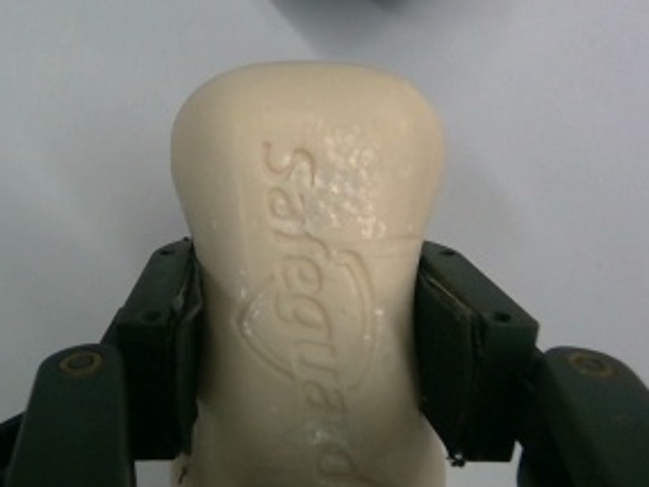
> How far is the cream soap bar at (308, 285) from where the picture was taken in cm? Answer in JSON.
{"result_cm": 7.9}
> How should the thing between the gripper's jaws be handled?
Grip it firmly but gently at its narrow middle, since soap can be slippery and dents easily.
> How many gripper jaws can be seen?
Two
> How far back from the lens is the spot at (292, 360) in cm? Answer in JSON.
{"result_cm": 7.9}
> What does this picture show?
A cream bar of Safeguard soap sits between the two dark jaws of a gripper, against a plain pale grey background.
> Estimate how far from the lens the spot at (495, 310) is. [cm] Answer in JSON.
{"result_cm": 7.7}
